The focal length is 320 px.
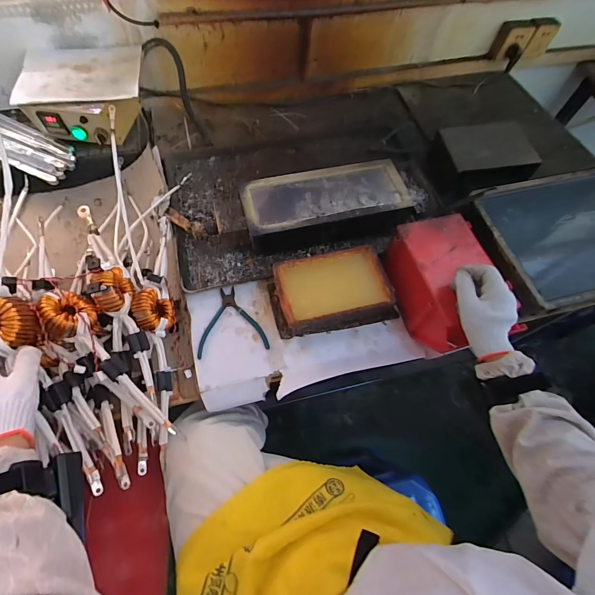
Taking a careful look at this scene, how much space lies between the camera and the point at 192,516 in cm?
47.6

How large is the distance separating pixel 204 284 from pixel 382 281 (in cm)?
34.7

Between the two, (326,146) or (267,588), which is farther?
(326,146)

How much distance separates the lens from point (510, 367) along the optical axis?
16.91 inches

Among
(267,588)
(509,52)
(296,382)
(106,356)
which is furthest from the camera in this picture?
(509,52)

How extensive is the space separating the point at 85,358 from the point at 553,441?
2.075ft

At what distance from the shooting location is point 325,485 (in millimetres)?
520

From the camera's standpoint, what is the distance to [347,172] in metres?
0.708

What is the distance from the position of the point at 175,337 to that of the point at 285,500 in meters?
0.339

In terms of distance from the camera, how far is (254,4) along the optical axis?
782mm

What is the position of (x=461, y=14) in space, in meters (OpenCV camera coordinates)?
(0.461, -0.797, 0.912)

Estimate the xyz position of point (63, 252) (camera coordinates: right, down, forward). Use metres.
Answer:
(-0.509, -0.099, 0.705)

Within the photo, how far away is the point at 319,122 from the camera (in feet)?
3.037

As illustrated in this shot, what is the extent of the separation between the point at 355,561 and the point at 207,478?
24.9 centimetres

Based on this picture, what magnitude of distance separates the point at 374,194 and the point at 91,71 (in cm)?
69.6

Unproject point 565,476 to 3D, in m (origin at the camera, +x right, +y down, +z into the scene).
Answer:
(0.290, 0.194, 0.350)

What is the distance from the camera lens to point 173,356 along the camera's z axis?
60.6cm

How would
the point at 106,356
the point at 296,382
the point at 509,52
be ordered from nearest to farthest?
the point at 106,356 < the point at 296,382 < the point at 509,52

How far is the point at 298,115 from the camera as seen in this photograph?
0.942 metres

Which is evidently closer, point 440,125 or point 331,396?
point 440,125

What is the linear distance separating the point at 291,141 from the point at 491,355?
0.717 metres

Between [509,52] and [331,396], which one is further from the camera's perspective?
[331,396]

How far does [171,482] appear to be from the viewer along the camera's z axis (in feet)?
1.660
